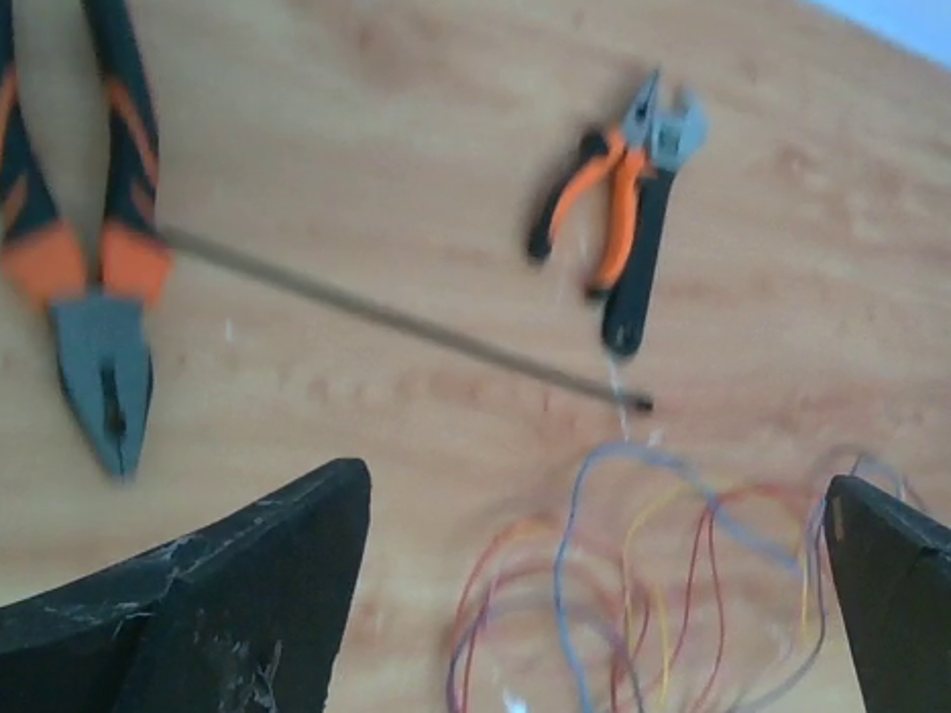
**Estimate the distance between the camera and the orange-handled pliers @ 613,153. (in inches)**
17.4 inches

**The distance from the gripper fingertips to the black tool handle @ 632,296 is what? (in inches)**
11.9 inches

